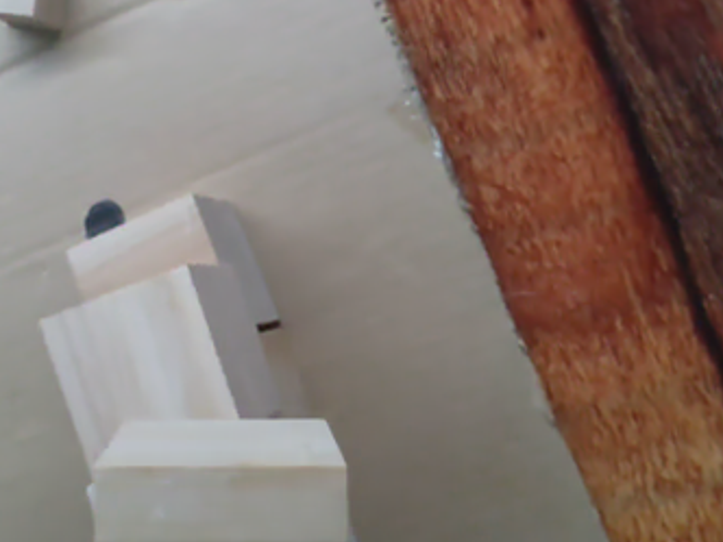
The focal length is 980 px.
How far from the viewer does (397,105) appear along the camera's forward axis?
17.18 inches

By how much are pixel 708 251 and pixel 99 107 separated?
0.899 feet

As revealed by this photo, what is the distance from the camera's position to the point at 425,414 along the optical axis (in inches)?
17.11

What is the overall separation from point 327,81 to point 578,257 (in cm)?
13.2

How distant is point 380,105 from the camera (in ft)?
1.434

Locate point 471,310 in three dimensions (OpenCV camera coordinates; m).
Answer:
(0.047, 0.017, 0.432)

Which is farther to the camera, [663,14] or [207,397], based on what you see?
[663,14]

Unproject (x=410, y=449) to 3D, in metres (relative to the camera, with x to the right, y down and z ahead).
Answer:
(0.021, 0.078, 0.435)

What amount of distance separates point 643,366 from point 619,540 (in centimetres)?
7.4

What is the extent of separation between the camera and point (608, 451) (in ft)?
1.412

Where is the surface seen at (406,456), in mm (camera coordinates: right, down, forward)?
(19, 81, 436)

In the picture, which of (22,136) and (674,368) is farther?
(22,136)

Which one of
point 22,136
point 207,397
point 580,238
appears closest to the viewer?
point 207,397

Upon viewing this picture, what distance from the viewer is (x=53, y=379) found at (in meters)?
0.461

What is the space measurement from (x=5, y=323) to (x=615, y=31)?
306mm

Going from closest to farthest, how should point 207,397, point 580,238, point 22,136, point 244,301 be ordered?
1. point 207,397
2. point 244,301
3. point 580,238
4. point 22,136

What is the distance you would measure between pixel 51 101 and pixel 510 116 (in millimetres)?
213

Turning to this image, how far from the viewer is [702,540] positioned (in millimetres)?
425

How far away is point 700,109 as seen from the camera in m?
0.424

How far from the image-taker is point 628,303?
1.405 feet

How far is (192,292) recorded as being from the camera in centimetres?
32.6

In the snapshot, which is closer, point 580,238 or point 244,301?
point 244,301

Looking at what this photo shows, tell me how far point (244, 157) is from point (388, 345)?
10.6 centimetres
